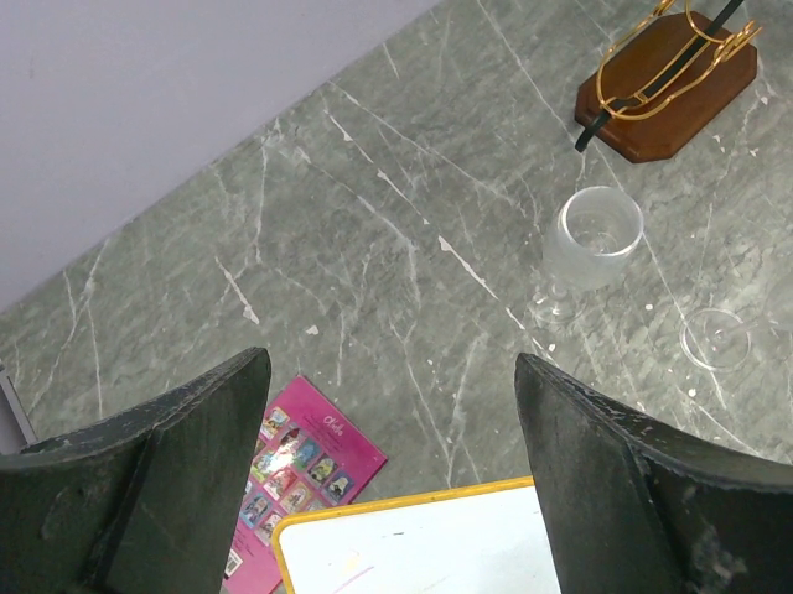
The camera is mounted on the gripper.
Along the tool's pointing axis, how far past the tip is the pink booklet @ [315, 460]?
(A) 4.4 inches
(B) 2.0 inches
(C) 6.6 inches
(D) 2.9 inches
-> A
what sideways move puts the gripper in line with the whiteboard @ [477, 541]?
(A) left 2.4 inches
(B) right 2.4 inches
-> B
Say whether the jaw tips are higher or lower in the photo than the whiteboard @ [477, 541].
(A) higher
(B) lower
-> A
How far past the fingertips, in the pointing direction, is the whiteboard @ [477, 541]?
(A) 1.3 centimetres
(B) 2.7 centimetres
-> A
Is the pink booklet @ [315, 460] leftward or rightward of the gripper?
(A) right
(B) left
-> B
